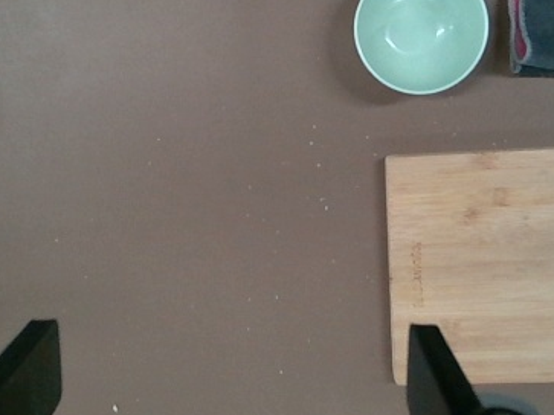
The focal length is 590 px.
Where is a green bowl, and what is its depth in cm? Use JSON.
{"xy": [421, 14], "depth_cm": 56.9}
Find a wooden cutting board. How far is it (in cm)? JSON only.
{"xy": [507, 241], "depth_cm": 58.4}
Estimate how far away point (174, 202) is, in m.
0.620
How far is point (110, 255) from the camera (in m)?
0.630
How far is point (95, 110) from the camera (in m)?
0.617
